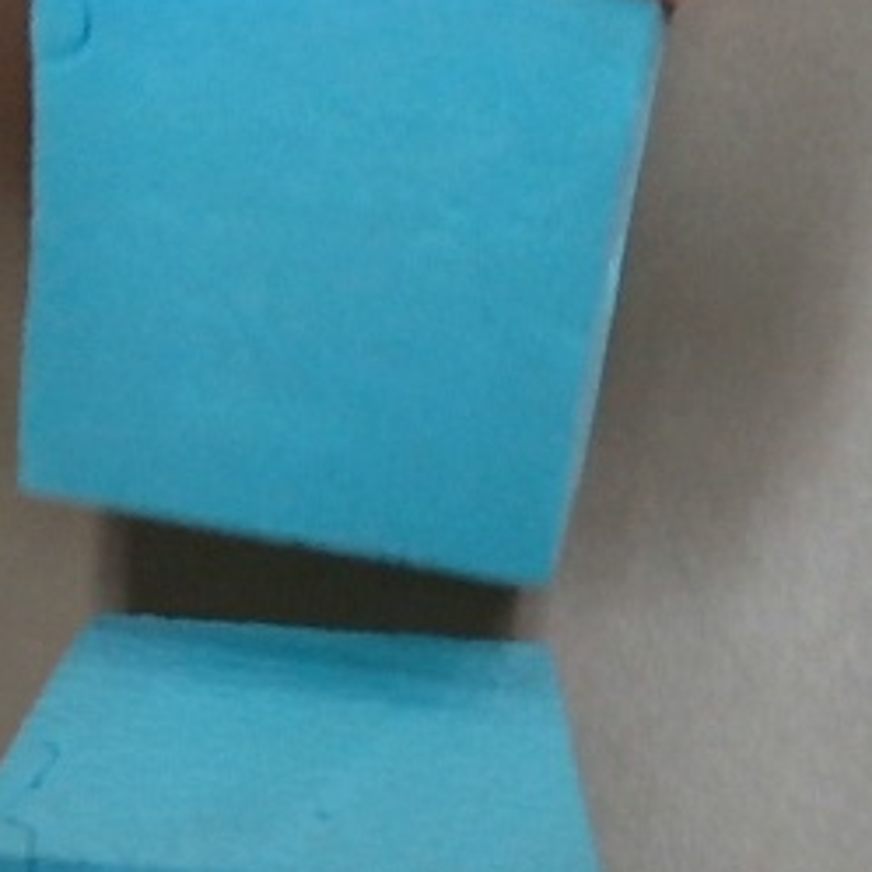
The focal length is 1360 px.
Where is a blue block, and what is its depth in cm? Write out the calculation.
Location: (334, 176)
Opposite edges: (36, 199), (613, 295)
Size in the image = √((613 − 36)² + (295 − 199)²) = 585 px
True size ≈ 5.9 cm
Distance = focal length × true size / size in the image = 1360 × 5.9 / 585 = 13.7 cm
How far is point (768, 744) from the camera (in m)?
0.205
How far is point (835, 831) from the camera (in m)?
0.208
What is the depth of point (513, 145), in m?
0.128
